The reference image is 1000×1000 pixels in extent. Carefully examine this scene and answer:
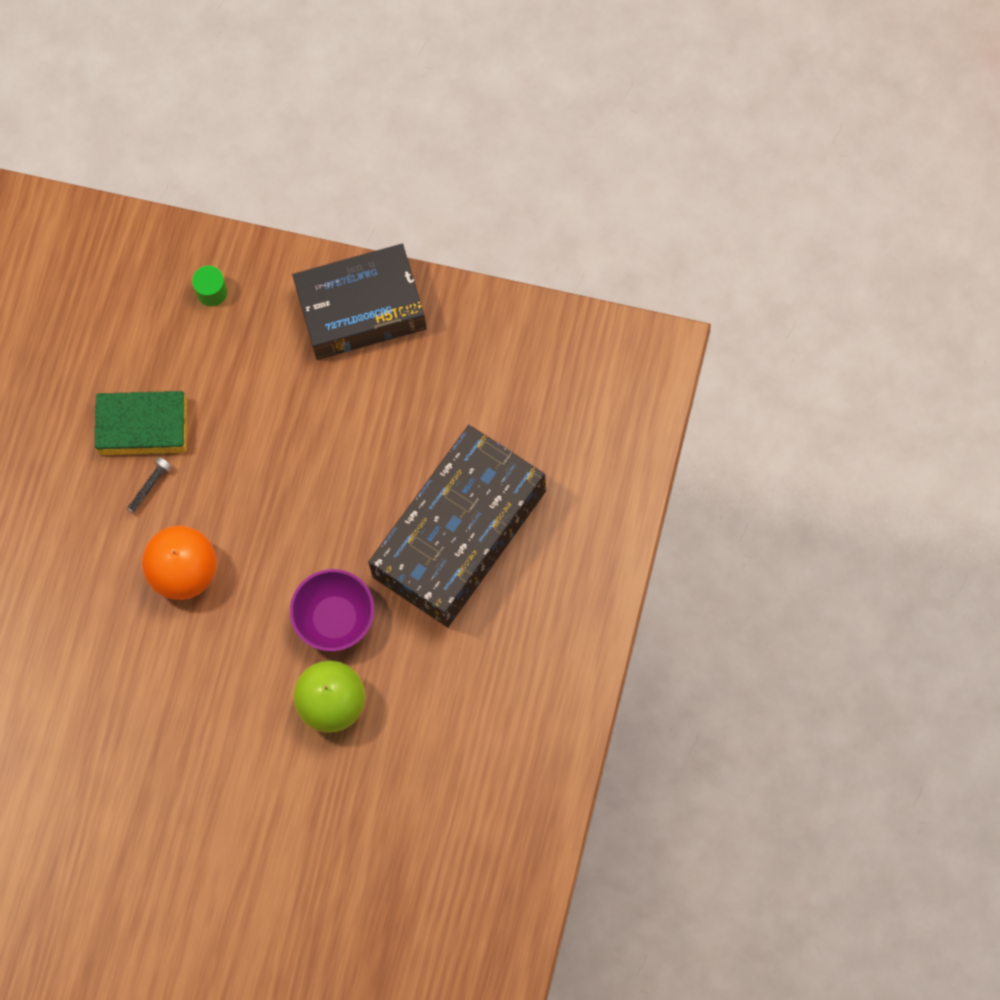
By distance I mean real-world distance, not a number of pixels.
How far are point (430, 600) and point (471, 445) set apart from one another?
0.165m

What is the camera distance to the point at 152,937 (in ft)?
9.753

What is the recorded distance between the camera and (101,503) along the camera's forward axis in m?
3.108

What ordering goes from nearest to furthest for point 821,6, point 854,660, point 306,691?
point 306,691
point 854,660
point 821,6

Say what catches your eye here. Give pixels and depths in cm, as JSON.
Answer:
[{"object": "bolt", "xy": [150, 483], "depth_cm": 309.9}, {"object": "bowl", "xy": [332, 610], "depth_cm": 306.0}]

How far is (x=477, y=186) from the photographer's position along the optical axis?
4168 millimetres

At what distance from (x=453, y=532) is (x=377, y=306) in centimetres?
26.1

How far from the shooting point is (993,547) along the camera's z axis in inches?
156.96

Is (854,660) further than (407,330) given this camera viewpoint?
Yes

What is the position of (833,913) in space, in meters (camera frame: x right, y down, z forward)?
(0.422, 0.523, 3.852)

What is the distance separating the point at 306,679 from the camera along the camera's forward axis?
9.788 ft

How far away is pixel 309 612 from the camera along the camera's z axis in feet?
10.030

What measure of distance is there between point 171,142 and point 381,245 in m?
0.332

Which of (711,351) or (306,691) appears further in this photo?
(711,351)

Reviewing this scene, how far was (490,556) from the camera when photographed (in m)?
3.034

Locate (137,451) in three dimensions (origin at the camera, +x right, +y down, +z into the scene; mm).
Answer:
(-370, -50, 3112)

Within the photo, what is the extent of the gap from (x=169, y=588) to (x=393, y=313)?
36.5cm

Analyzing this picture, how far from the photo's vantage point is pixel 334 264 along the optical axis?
313.0 centimetres
